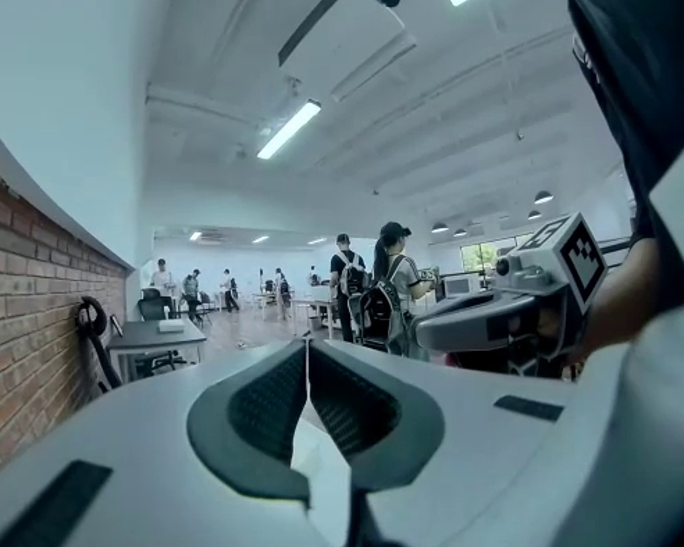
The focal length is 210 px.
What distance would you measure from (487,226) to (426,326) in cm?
652.9

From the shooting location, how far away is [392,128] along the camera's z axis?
301.6 centimetres

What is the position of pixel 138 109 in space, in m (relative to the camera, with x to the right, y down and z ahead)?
(-1.453, -1.162, 0.800)

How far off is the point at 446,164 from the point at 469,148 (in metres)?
0.682

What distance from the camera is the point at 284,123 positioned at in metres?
1.822

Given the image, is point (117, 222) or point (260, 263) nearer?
point (117, 222)

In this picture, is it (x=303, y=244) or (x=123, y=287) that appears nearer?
(x=123, y=287)

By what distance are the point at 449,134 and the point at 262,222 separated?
3.824 m

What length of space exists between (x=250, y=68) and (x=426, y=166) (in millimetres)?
3982

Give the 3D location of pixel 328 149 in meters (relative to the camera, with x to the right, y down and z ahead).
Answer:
(-0.177, -2.131, 3.254)

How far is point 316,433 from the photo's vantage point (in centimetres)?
56.1

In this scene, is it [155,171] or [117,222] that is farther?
[155,171]

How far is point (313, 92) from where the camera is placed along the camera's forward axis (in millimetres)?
1471

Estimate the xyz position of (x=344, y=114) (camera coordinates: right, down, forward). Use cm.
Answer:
(10.1, -219.1, 245.7)

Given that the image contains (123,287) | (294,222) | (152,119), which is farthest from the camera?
(294,222)

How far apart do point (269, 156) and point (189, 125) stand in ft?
3.606

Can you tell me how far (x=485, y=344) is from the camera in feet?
0.476

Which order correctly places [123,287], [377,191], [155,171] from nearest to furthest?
[123,287] < [155,171] < [377,191]

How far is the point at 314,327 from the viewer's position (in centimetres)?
474.1

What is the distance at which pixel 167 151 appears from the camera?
1.986 metres

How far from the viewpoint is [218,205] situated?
9.391ft

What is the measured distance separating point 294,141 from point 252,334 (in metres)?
3.890

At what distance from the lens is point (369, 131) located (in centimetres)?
288.0
